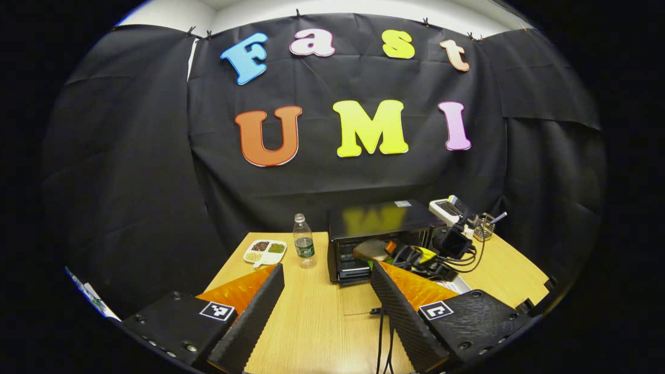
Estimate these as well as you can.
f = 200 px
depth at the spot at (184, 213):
0.66 metres.
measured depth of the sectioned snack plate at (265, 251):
0.62 metres.
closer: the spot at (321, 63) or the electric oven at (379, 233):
The electric oven at (379, 233).
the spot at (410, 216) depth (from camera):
0.51 metres.
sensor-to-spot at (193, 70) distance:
0.60 metres.
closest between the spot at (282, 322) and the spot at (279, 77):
The spot at (282, 322).
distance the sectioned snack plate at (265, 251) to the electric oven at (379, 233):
0.42 metres.
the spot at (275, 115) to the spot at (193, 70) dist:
0.60 metres.
